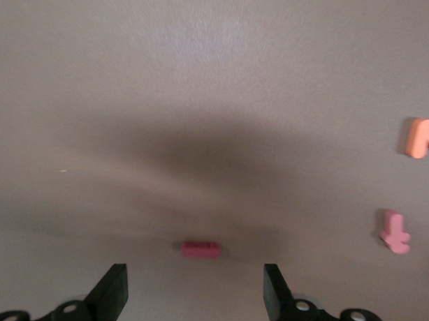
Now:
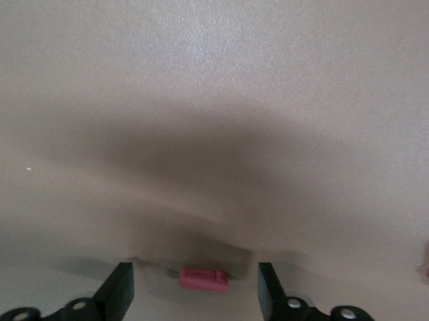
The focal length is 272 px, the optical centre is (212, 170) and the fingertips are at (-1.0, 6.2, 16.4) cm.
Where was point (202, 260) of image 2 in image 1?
[198, 234]
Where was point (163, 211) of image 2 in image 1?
[166, 196]
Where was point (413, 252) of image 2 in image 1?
[366, 219]
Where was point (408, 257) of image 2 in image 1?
[363, 224]
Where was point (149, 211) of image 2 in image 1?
[154, 196]
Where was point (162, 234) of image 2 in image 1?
[165, 214]
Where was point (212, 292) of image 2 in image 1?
[205, 259]
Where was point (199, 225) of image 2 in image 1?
[195, 206]
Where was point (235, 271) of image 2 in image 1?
[226, 242]
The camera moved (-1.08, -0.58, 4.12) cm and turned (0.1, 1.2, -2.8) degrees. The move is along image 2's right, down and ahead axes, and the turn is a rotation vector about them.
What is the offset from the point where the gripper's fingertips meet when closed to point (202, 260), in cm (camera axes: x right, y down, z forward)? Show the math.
Same point in image 1: (198, 234)
Lens distortion: small
Corrected for the turn = (198, 234) rotated by (-0.1, -1.2, 2.8) degrees = (189, 234)
Shift in y = 234 - 260 = -26 px
Pixels from centre = 234 - 170 = 64 px
Depth = (focal length · move down - pixels from centre · move ahead) / shift = (272 · (-0.58) - 64 · 4.12) / (-26) = (-157.76 - 263.68) / (-26) = -421.44 / (-26) = 16.2 cm
Right of the camera = (x - centre x) · depth / focal length = (202 - 212) · 16.2 / 272 = -0.6 cm
Down from the camera = (y - centre y) · depth / focal length = (260 - 170) · 16.2 / 272 = 5.4 cm
From the fingertips = (right, down, depth) - fingertips = (-0.6, 5.4, 16.2) - (-1.0, 6.2, 16.4) = (0.4, -0.8, -0.2) cm
Between the fingers? yes
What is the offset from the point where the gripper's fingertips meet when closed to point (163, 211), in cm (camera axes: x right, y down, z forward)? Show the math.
Same point in image 1: (166, 196)
Lens distortion: small
Corrected for the turn = (166, 196) rotated by (-0.1, -1.2, 2.8) degrees = (159, 194)
Shift in y = 194 - 211 = -17 px
Pixels from centre = 194 - 170 = 24 px
Depth = (focal length · move down - pixels from centre · move ahead) / shift = (272 · (-0.58) - 24 · 4.12) / (-17) = (-157.76 - 98.88) / (-17) = -256.64 / (-17) = 15.1 cm
Right of the camera = (x - centre x) · depth / focal length = (163 - 212) · 15.1 / 272 = -2.7 cm
Down from the camera = (y - centre y) · depth / focal length = (211 - 170) · 15.1 / 272 = 2.3 cm
From the fingertips = (right, down, depth) - fingertips = (-2.7, 2.3, 15.1) - (-1.0, 6.2, 16.4) = (-1.7, -3.9, -1.3) cm
Between the fingers? no
